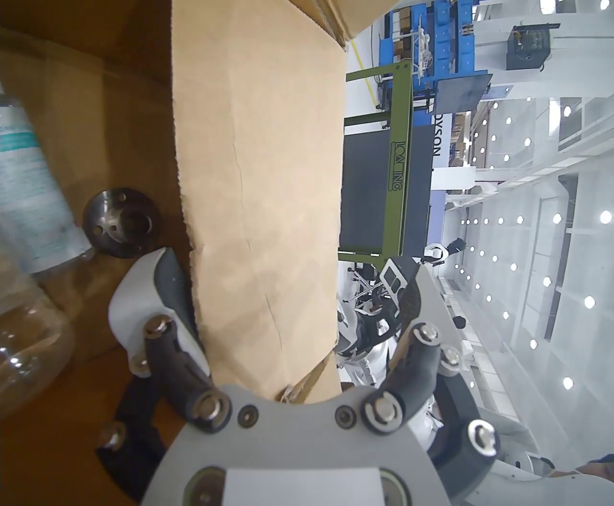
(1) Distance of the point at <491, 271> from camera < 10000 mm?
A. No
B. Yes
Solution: B
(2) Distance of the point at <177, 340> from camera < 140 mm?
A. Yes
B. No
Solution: A
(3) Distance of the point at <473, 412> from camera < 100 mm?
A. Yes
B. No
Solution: A
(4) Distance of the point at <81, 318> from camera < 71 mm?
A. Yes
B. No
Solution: B
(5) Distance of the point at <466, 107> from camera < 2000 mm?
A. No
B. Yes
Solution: A
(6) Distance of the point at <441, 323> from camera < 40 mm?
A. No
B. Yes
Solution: A
